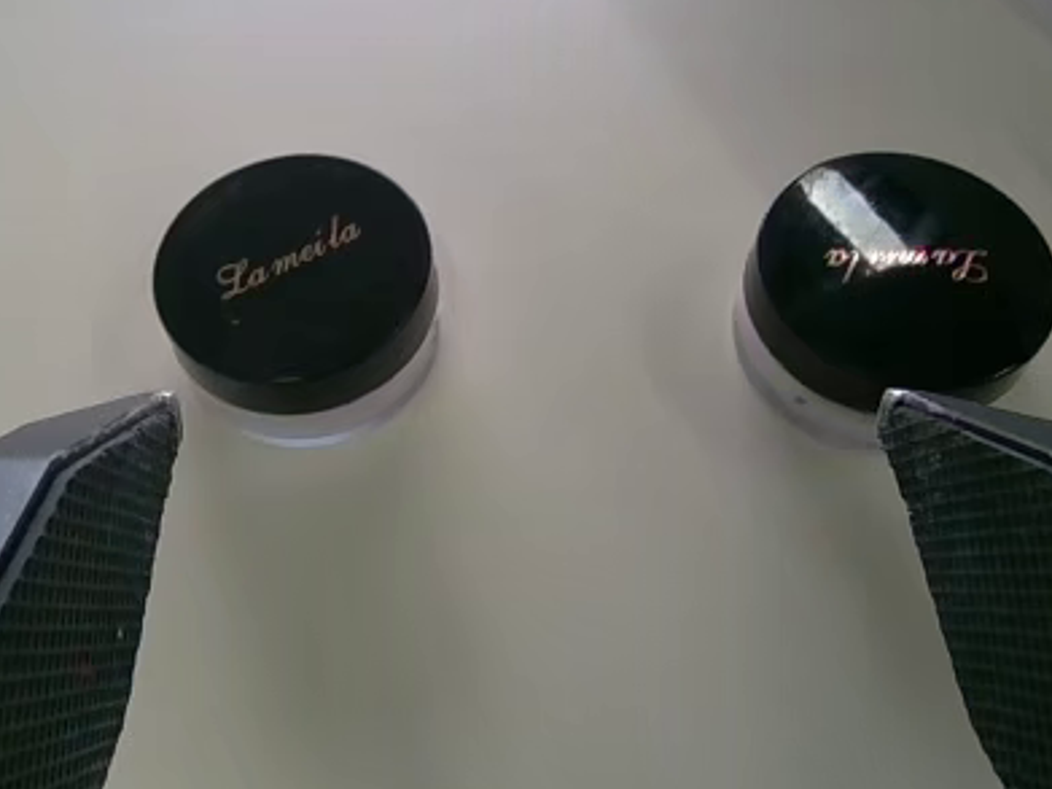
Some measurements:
### Would a 100 mm slot accommodate the compact at x=294, y=273 widthwise?
A) No B) Yes
B

